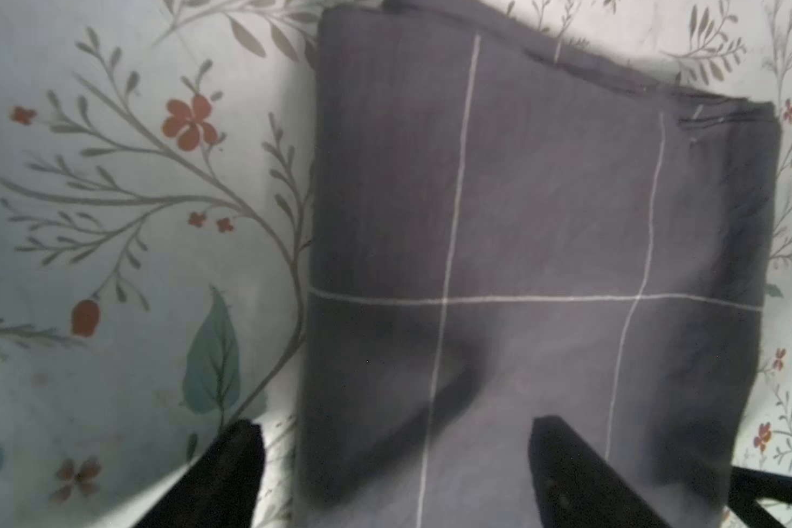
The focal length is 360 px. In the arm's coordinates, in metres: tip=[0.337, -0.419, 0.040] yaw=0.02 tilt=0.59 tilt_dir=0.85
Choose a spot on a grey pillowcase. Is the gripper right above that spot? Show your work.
Grey pillowcase: at (545, 207)
Going straight down, the gripper lands at: (366, 399)
Gap right in the image ~ 0.058 m
Gap up in the image ~ 0.056 m
Image right, in the arm's axes = (cos(yaw), sin(yaw)) = (cos(0.02), sin(0.02)) = (1.000, 0.020)
Image up, in the arm's axes = (-sin(yaw), cos(yaw)) = (-0.020, 1.000)
Move = gap right * image right + gap up * image up = 0.058 * (1.000, 0.020) + 0.056 * (-0.020, 1.000) = (0.057, 0.057) m
Goal = tip + move = (0.337, -0.419) + (0.057, 0.057) = (0.394, -0.362) m
Distance to move = sqrt(0.057**2 + 0.057**2) = 0.081 m
Lined up (within 0.02 m)? 0.081 >= 0.02, so no
